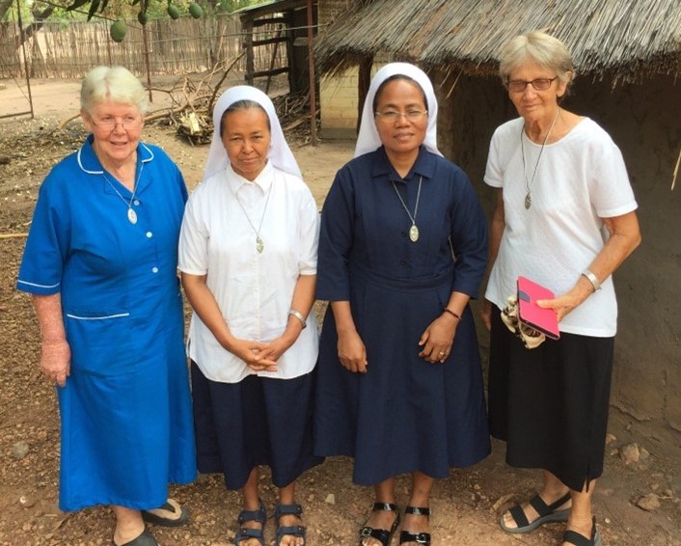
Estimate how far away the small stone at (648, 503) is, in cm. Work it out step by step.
Edge pixels: (636, 502), (660, 502)
Physical size ≈ 10.9 cm
Apparent size = 660 - 636 = 24 px
Focal length ≈ 720 px
Depth = focal length * physical size / apparent size = 720 * 10.9 / 24 = 327.0 cm
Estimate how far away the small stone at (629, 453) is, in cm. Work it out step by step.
Edge pixels: (630, 443), (630, 464)
Physical size ≈ 10.2 cm
Apparent size = 464 - 443 = 21 px
Depth = focal length * physical size / apparent size = 720 * 10.2 / 21 = 349.7 cm
